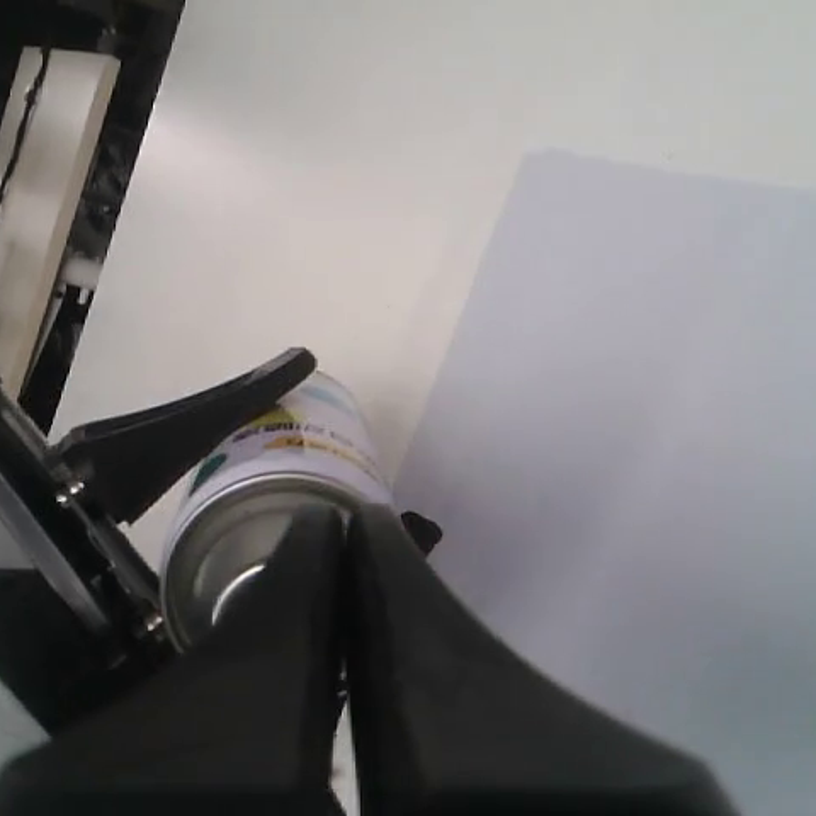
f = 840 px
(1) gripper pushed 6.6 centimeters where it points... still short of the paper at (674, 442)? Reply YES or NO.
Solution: YES.
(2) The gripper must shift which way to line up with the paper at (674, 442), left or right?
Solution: right
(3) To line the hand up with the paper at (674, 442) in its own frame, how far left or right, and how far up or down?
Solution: 10.1 centimeters right / 3.4 centimeters down.
